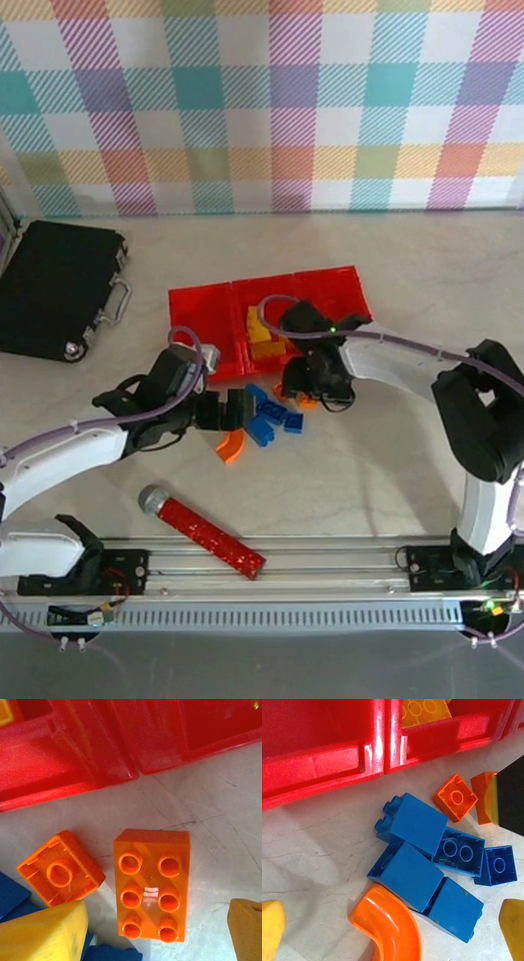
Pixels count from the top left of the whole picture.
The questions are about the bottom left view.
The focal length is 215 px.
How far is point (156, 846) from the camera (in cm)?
8.7
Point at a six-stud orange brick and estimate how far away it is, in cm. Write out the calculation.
Pixel: (151, 885)
Endpoints: (148, 939), (152, 830)
Size in pixels = sqrt((152 - 148)^2 + (939 - 830)^2) = 109 px
Actual size: about 5.0 cm
Distance = focal length * actual size / size in pixels = 215 * 5.0 / 109 = 9.9 cm
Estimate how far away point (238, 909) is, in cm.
8.3
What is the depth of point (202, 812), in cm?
9.9
